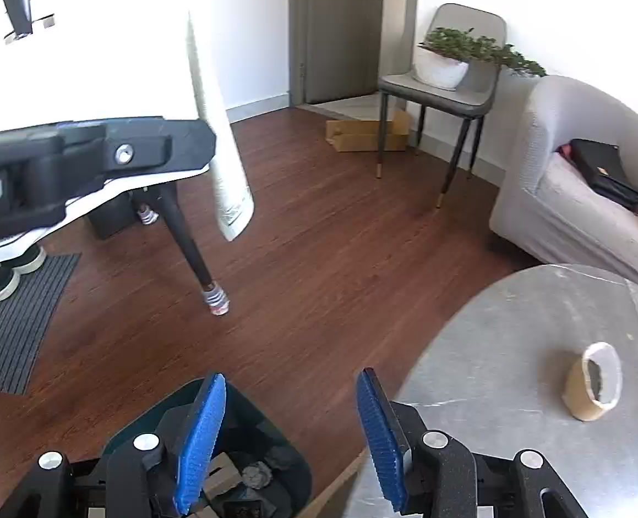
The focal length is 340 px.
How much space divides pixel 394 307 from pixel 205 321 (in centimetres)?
49.8

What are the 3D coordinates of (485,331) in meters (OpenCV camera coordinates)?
(0.106, 0.043, 0.191)

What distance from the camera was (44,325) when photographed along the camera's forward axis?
2.447ft

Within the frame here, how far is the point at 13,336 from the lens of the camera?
69.7cm

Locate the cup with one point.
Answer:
(593, 383)

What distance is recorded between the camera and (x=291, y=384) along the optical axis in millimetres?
701

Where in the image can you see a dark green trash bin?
(290, 473)

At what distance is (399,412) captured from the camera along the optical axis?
87 mm

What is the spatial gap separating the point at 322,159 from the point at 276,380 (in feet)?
3.647

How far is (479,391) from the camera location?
0.160 m

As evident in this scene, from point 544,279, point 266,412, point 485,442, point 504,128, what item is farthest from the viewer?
point 504,128

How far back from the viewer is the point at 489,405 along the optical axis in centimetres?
15.4

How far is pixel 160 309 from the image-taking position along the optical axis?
2.731 feet

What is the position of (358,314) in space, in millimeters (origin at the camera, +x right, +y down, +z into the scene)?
(103, 142, 862)

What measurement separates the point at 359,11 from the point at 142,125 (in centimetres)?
266.7

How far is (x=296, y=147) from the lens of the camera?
162.6cm

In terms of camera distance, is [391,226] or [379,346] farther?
[391,226]

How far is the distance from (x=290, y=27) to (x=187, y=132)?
2265 millimetres

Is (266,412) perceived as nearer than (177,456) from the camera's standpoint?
No
